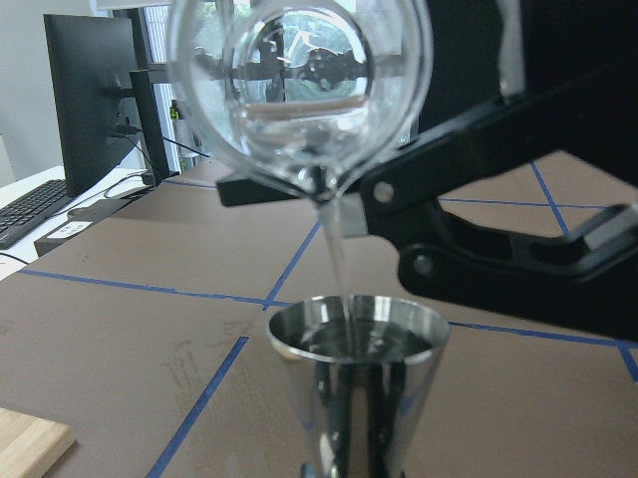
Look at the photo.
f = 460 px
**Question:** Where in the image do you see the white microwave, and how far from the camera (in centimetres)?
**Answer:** There isn't a white microwave in this view.

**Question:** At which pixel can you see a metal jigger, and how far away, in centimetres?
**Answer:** (354, 369), 17 cm

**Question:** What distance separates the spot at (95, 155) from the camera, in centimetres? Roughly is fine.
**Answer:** Close to 95 cm.

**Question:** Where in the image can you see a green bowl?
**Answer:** I'd need a view that shows the green bowl, and this one doesn't.

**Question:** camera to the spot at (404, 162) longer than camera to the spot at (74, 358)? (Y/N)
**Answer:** N

